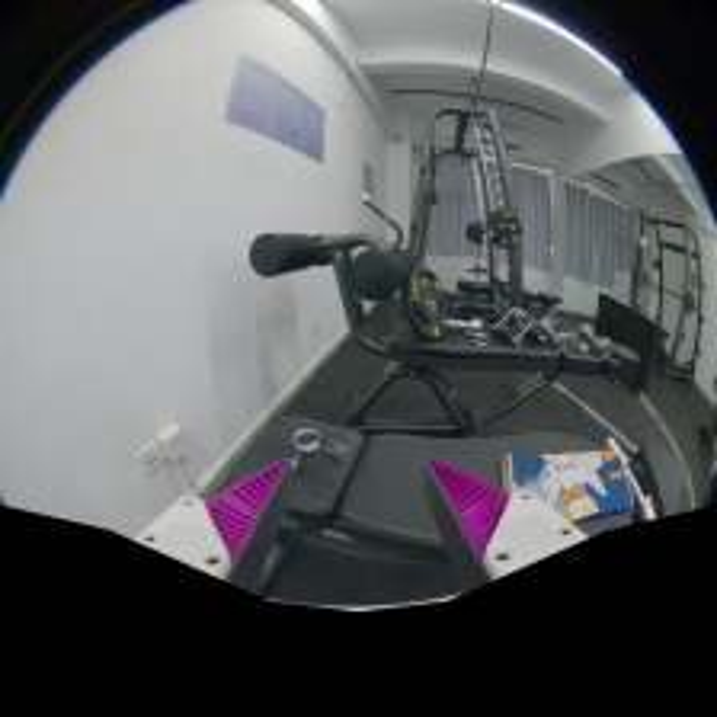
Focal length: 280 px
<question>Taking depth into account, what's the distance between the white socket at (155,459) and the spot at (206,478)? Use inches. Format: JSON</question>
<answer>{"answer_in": 12.4}</answer>
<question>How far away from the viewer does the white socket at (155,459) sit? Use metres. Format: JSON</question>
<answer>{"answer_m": 0.680}</answer>
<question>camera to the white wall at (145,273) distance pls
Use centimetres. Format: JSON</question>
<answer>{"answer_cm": 59.8}</answer>
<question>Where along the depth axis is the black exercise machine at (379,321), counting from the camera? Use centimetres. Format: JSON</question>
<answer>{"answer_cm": 303.4}</answer>
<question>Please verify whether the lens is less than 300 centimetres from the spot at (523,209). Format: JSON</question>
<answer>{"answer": false}</answer>
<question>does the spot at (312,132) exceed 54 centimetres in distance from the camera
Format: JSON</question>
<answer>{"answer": true}</answer>
